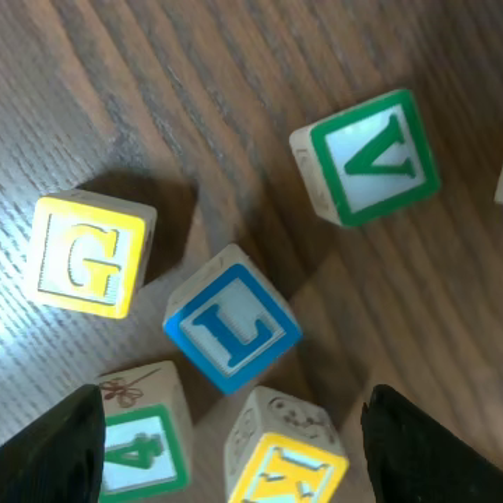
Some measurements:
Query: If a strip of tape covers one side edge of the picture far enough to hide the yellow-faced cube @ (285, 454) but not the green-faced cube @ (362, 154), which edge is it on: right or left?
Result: Left.
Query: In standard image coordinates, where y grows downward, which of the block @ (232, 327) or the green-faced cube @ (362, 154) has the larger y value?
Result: The block.
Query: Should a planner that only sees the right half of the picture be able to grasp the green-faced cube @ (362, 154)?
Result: Yes.
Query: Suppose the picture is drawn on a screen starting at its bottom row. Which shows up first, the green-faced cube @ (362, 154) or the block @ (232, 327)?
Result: The block.
